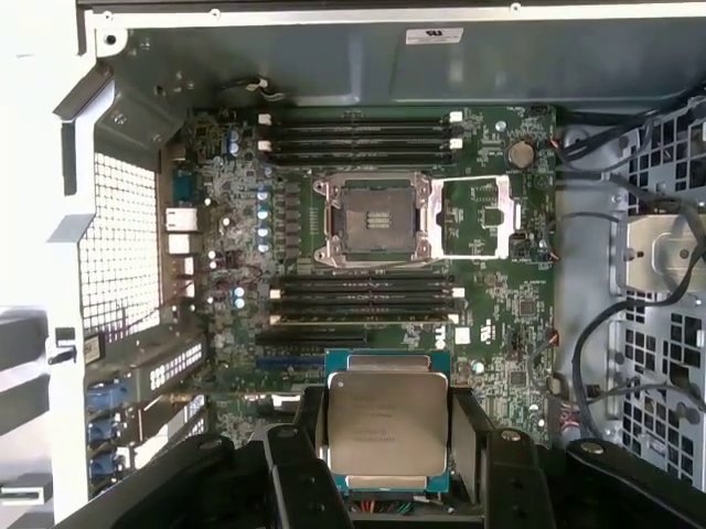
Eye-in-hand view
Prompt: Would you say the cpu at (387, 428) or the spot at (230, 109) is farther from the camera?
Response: The farther one is the spot at (230, 109).

